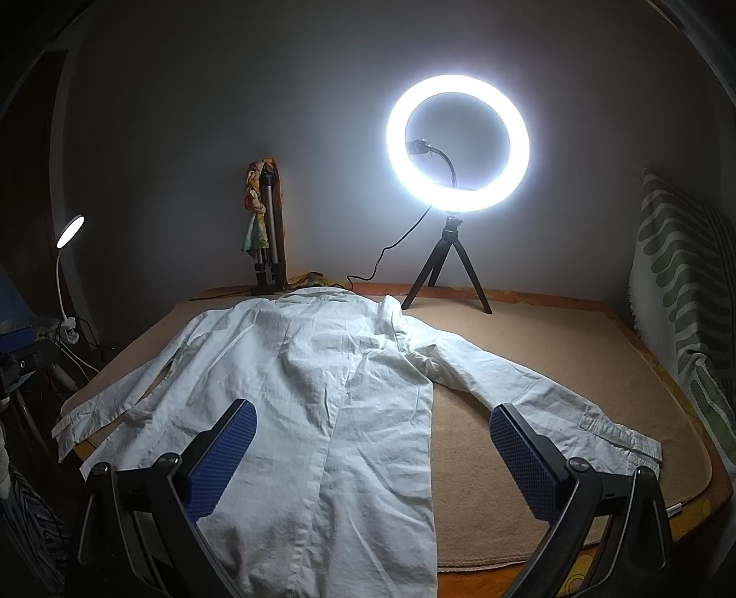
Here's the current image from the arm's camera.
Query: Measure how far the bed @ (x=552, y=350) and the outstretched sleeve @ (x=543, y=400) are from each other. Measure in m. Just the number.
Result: 0.163
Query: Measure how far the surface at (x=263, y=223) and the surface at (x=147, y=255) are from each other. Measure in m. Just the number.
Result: 0.614
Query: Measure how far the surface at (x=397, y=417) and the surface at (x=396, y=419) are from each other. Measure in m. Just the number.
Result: 0.004
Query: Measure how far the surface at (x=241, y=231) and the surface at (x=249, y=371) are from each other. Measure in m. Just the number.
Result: 0.472
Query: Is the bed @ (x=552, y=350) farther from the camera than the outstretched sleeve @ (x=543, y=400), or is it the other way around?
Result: bed
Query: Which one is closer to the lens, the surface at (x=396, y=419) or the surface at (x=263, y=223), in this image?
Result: surface at (x=396, y=419)
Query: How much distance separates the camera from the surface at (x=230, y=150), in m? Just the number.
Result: 0.580
